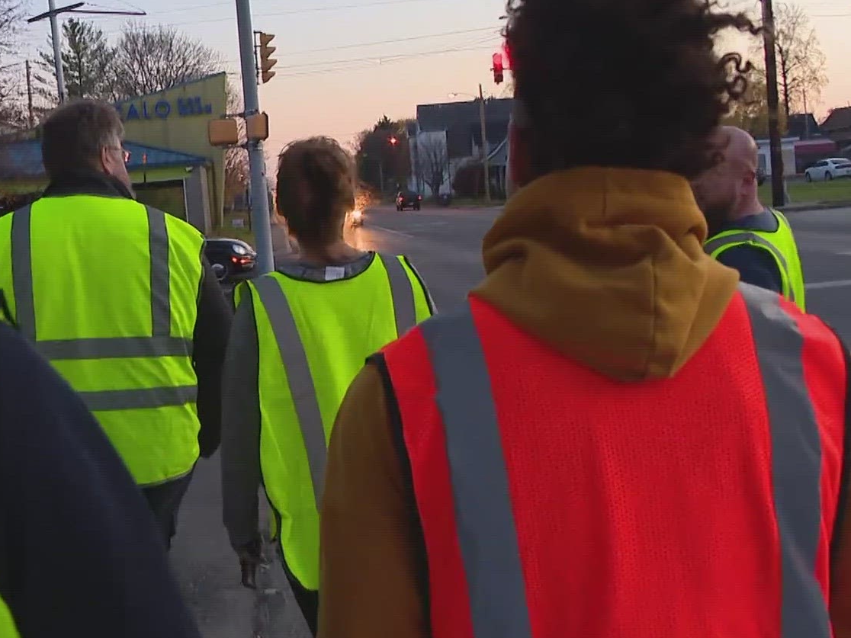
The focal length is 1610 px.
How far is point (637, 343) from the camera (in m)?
1.83
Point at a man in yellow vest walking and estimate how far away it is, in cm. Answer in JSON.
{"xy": [114, 302], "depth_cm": 356.6}
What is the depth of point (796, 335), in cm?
190.3
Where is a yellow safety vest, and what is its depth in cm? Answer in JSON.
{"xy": [316, 378], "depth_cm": 320.8}
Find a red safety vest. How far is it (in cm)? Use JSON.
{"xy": [630, 535], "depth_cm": 184.9}
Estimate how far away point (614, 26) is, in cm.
191.1
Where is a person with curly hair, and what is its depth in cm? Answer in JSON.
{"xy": [302, 362], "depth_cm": 320.8}
